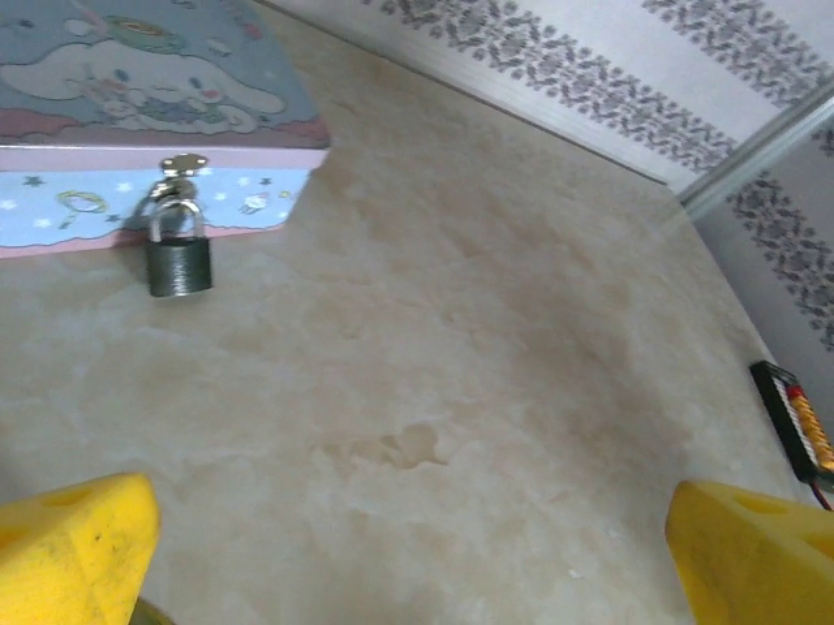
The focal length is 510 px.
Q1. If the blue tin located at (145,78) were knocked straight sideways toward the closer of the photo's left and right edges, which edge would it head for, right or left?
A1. left

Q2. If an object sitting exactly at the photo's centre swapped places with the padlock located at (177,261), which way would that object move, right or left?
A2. left

